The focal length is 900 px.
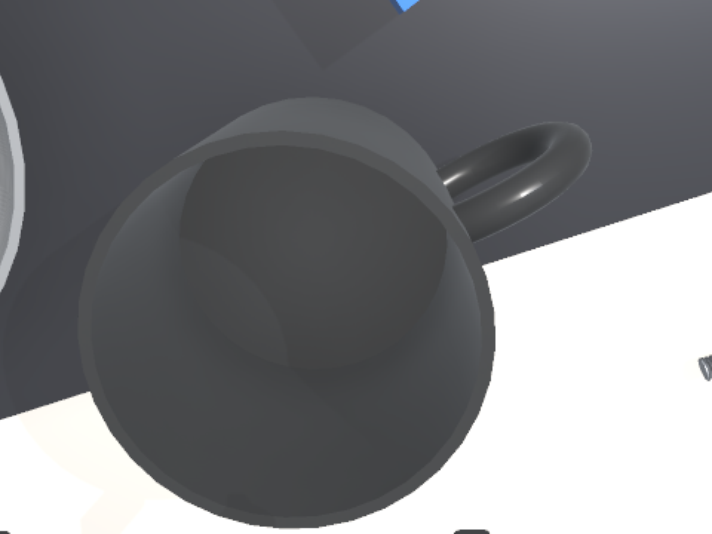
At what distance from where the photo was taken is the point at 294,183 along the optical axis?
28.3cm

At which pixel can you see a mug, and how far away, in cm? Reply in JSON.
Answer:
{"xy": [306, 309], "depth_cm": 29.3}

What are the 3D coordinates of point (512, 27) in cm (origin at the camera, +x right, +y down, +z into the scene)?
(4.7, -7.2, 27.4)

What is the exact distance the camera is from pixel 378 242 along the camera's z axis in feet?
0.942

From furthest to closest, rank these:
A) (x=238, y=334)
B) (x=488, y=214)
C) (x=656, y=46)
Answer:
(x=238, y=334)
(x=656, y=46)
(x=488, y=214)

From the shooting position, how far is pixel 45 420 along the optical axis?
31.1 centimetres

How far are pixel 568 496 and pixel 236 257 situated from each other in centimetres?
14.1

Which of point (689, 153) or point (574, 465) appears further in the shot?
point (574, 465)

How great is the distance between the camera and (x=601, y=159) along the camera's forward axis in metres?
0.283

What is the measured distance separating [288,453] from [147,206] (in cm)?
7.6

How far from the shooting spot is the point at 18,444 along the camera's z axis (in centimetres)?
31.4

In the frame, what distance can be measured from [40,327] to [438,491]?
0.485ft

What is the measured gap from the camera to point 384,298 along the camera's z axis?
0.958 ft

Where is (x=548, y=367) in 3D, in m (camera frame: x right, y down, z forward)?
(0.064, 0.033, 0.303)

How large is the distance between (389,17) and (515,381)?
0.413 feet

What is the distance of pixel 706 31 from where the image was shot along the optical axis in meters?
0.273

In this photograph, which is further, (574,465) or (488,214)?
(574,465)

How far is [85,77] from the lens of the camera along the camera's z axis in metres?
0.280
